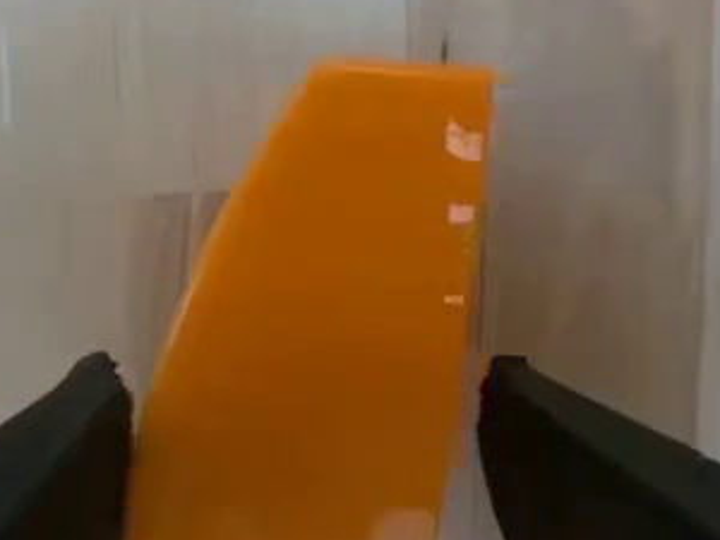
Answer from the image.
Distance of the orange block located at (x=330, y=272) from the lens, in centimetres?
=> 8.5
Is point (x=272, y=459) nearer to the point the photo was taken from than point (x=366, y=8)? Write 1 for yes and 0 for no.
=> 1
depth of point (x=543, y=260)
(in centimetres)
=> 12.1
Please report the distance between the lens and point (x=656, y=339). (in centimetres)
=> 12.6
